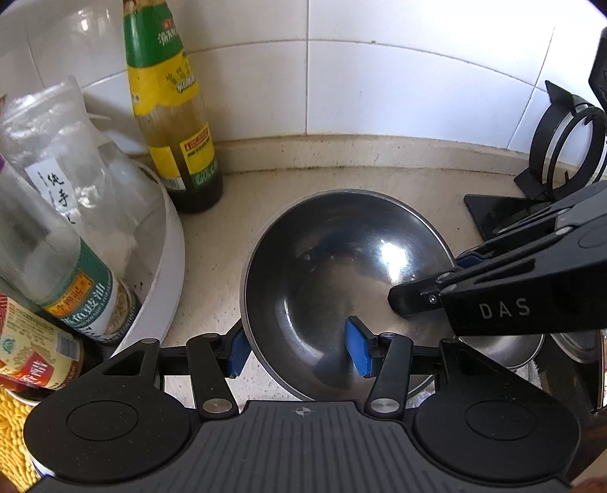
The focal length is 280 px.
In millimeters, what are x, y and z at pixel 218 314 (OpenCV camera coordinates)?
(-76, 53, 250)

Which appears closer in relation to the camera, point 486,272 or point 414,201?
point 486,272

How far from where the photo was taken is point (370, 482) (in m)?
0.038

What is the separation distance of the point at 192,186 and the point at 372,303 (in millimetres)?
218

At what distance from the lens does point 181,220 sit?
31.0 centimetres

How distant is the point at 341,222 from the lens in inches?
6.19

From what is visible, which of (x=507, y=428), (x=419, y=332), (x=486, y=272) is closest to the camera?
(x=507, y=428)

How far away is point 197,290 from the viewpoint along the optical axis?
263 millimetres

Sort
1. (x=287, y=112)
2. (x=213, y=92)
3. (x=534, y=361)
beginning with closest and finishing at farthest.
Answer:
(x=534, y=361) → (x=213, y=92) → (x=287, y=112)

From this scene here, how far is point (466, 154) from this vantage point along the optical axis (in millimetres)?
344

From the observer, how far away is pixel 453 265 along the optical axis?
135mm

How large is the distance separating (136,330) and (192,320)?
0.212ft

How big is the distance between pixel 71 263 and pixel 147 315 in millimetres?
76

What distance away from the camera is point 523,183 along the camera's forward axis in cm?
35.1

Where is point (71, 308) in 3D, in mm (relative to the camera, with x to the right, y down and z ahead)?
(-155, 35, 144)

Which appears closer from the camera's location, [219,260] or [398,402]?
[398,402]

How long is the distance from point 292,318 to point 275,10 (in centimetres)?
27.3

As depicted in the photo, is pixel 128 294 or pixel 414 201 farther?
pixel 414 201

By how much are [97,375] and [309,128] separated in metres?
0.328

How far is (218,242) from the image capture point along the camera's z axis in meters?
0.294

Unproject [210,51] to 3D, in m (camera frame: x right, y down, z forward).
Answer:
(-0.094, -0.208, 0.226)

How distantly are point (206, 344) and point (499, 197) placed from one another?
0.413 metres

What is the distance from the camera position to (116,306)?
0.186 metres
